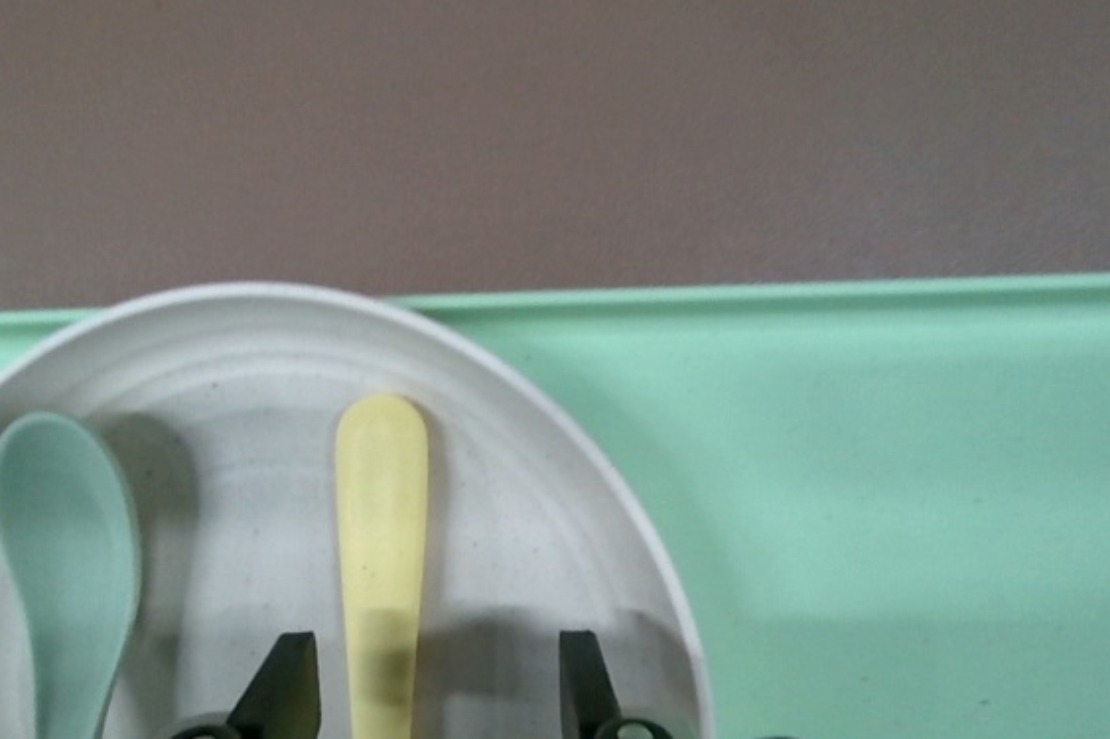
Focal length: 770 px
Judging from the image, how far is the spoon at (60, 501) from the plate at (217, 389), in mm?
about 45 millimeters

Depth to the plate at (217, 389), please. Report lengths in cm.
about 18.7 centimeters

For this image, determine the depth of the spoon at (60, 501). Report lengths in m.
about 0.179 meters

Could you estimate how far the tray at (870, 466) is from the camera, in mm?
about 174 millimeters

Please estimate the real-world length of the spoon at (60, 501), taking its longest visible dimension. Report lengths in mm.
about 72 millimeters

